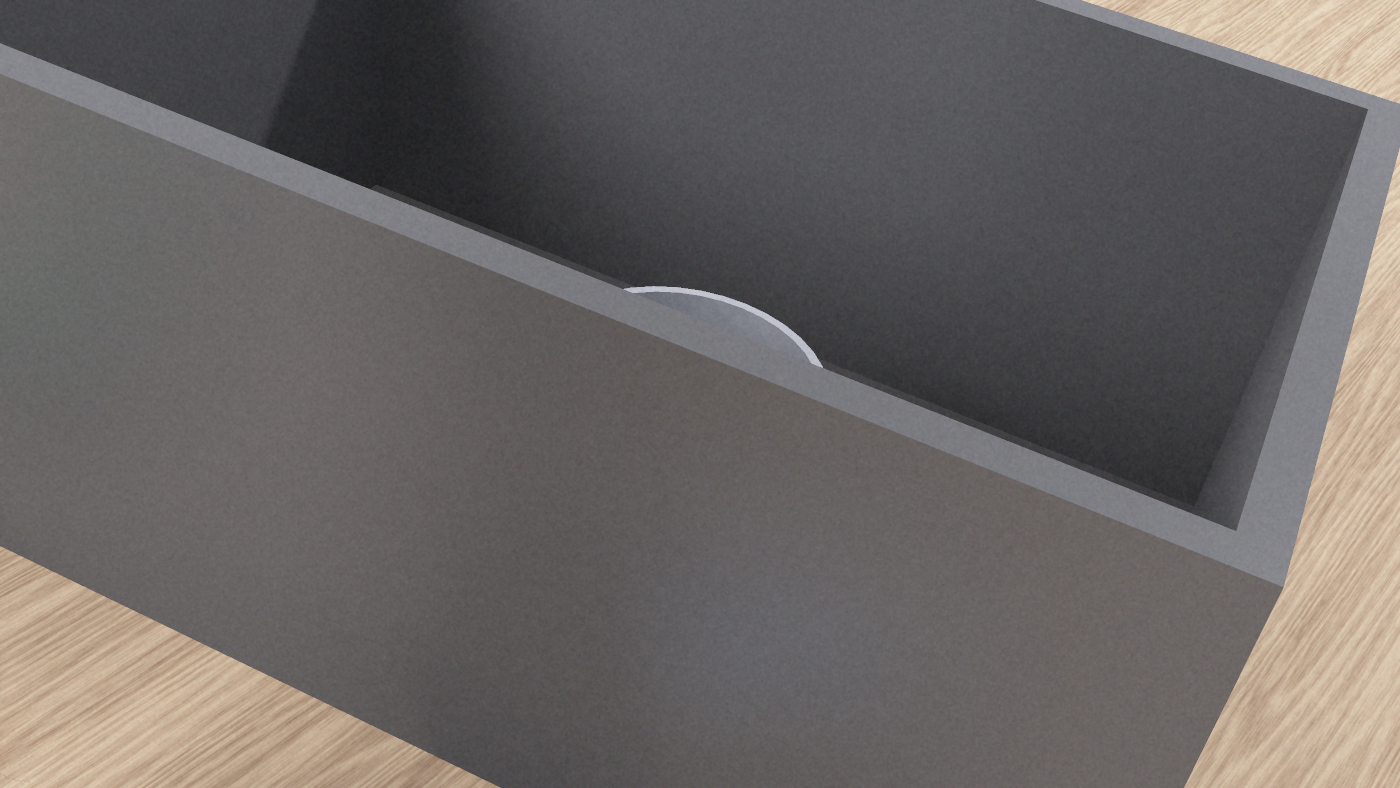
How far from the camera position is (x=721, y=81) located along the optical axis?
63.8 centimetres

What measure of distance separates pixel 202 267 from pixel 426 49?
0.883ft

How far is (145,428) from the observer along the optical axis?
48.1cm

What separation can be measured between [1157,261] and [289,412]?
30.8cm

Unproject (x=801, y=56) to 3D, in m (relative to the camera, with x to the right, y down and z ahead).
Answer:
(0.036, -0.120, 0.619)

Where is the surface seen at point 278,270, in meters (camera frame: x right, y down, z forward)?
(-0.104, -0.030, 0.428)

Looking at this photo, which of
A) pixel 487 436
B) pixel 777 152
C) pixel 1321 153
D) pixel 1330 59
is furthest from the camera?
pixel 1330 59

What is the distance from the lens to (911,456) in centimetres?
37.6

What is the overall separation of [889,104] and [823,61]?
0.028 m

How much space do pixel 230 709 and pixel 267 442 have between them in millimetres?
91

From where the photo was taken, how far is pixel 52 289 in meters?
0.467

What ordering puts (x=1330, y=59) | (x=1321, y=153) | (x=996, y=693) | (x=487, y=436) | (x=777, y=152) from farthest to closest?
(x=1330, y=59) > (x=777, y=152) > (x=1321, y=153) > (x=487, y=436) > (x=996, y=693)

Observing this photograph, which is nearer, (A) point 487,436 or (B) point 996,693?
(B) point 996,693

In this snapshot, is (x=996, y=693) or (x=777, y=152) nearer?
(x=996, y=693)

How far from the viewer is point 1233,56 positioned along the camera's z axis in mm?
562

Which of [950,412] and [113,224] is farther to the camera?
[950,412]

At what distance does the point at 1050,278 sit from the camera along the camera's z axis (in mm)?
623

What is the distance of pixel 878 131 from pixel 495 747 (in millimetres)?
264

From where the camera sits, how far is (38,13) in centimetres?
50.1

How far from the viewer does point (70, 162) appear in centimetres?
43.9

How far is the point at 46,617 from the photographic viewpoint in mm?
520

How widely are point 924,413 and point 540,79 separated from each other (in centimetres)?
33.4

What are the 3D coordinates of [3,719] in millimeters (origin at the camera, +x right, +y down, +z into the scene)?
(-195, 91, 488)
